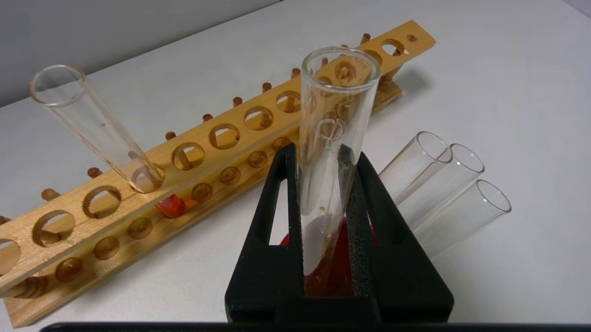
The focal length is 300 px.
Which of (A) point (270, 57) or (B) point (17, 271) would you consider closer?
(B) point (17, 271)

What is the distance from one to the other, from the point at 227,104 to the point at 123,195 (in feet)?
0.56

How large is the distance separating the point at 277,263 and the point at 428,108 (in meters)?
0.34

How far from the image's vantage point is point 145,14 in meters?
0.32

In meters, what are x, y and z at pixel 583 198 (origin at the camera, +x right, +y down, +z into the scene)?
(0.314, 0.038, 0.320)

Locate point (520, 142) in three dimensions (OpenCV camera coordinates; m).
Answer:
(0.268, -0.025, 0.346)

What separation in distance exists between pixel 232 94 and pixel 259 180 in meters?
0.11

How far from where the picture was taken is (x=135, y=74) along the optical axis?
0.34 meters

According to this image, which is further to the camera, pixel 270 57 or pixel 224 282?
pixel 270 57

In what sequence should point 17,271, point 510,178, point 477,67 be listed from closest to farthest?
point 17,271 → point 510,178 → point 477,67

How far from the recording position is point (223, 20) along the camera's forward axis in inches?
15.31

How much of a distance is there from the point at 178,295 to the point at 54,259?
0.325ft

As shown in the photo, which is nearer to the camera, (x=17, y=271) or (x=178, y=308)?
(x=17, y=271)

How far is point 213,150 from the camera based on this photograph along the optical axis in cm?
20.9

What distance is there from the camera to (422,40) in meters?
0.28

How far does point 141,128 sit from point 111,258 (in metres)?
0.13

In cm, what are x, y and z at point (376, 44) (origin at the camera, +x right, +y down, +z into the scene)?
(7.7, -10.9, 27.0)

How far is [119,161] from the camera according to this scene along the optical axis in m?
0.15

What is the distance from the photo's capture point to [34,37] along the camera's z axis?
0.28 metres

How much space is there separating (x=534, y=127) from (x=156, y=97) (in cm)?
44.6

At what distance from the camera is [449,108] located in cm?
35.8

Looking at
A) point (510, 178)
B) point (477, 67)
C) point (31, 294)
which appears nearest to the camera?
point (31, 294)

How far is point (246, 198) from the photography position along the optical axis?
0.29 metres
